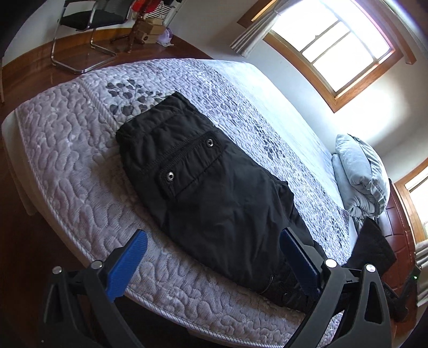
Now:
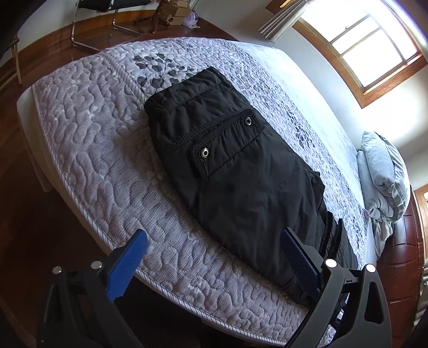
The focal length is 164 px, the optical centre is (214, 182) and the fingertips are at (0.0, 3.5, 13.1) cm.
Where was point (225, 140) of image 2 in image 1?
[188, 162]
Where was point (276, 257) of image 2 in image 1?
[248, 265]
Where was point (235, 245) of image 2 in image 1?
[206, 257]
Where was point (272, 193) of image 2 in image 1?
[237, 207]
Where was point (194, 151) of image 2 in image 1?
[161, 176]
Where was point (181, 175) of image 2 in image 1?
[151, 197]
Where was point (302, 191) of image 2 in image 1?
[268, 202]
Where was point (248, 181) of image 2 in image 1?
[212, 198]
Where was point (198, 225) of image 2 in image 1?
[170, 241]
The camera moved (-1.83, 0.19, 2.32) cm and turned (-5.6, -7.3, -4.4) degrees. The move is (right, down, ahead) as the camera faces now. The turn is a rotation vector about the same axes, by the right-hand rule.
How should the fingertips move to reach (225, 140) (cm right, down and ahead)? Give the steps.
Match in image 1: (188, 162)
Lens distortion: small
Without the rotation = (188, 162) rotated by (5.6, 7.3, 4.4) degrees = (211, 145)
Shift in x = 211 - 225 = -14 px
Pixels from centre = 211 - 214 = -3 px
Depth = (focal length * move right - pixels from centre * move ahead) / shift = (164 * (-1.83) - (-3) * 2.32) / (-14) = (-300.12 - (-6.96)) / (-14) = -293.16 / (-14) = 20.9 cm
Right of the camera: about 1.5 cm
Down from the camera: about -5.5 cm
Offset = (right, down, depth) - fingertips = (1.5, -5.5, 20.9) - (0.0, 3.5, 13.1) = (1.5, -9.0, 7.8) cm
Would closing now pinch that exact spot? no
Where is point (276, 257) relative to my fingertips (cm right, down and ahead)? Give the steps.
Match in image 1: (248, 265)
Lens distortion: too large to triangulate
Depth: about 21.6 cm
Right of the camera: about 9.4 cm
Down from the camera: about 11.3 cm
Offset = (right, down, depth) - fingertips = (9.4, 11.3, 21.6) - (0.0, 3.5, 13.1) = (9.4, 7.8, 8.5) cm
Would closing now pinch that exact spot? no
